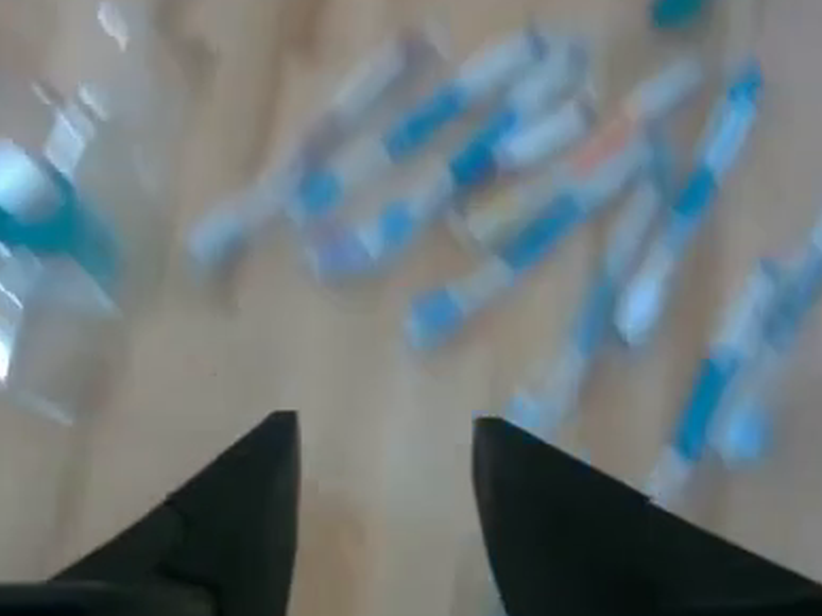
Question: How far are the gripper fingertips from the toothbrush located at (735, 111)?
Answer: about 37.5 cm

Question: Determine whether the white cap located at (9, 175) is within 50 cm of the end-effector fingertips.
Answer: yes

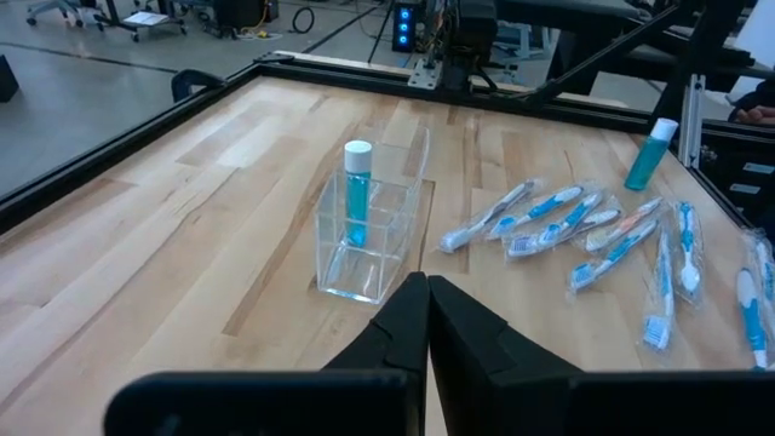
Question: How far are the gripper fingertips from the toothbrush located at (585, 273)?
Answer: about 28.0 cm

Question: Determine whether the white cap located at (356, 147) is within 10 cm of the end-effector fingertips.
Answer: no

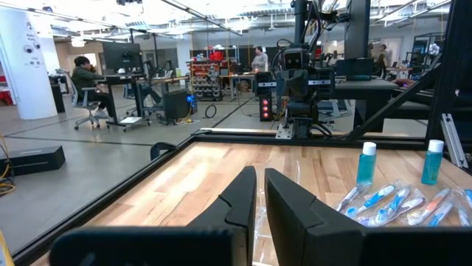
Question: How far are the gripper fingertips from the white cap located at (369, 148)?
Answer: about 39.2 cm

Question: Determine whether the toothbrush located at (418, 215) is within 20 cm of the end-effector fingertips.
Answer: no

